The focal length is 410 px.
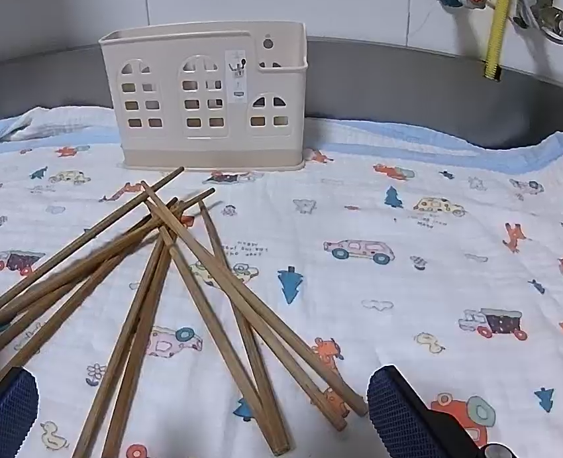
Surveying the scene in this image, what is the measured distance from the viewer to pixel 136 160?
40.7 centimetres

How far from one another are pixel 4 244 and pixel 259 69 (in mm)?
278

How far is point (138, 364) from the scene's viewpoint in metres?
0.22

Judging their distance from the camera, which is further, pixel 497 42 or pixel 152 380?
pixel 497 42

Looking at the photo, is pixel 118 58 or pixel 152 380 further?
pixel 118 58

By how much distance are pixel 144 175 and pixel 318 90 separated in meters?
0.24

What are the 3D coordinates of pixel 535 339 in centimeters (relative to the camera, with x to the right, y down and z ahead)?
(19.1, 7.4, 25.0)

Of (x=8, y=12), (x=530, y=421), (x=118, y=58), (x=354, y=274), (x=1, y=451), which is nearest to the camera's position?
(x=1, y=451)

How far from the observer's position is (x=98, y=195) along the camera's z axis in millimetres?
366

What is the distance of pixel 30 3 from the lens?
419mm

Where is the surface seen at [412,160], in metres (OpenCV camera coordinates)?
(0.155, -0.080, 0.457)

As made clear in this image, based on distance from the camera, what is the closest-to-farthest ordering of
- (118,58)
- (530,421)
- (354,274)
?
(530,421) < (354,274) < (118,58)

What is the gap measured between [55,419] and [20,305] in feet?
0.33

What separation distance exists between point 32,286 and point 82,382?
103 millimetres

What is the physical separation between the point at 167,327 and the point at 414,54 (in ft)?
1.42

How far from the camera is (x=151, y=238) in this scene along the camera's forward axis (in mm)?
314

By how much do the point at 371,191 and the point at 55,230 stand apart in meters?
0.30

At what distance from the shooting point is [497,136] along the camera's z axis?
52.2 cm

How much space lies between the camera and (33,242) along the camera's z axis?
11.90 inches

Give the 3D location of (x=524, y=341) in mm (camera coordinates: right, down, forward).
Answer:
(180, 74, 249)

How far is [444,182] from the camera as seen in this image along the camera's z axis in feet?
1.38

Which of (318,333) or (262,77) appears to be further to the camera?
(262,77)

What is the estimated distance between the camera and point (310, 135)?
480 mm
